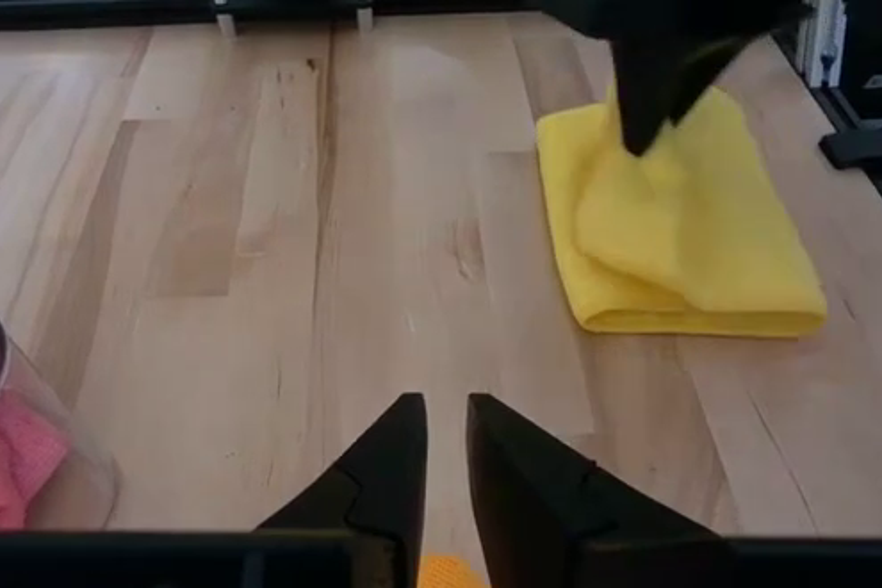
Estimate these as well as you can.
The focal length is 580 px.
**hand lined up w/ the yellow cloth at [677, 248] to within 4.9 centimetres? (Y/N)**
N.

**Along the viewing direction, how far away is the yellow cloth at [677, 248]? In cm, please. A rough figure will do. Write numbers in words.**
Twenty-seven centimetres.

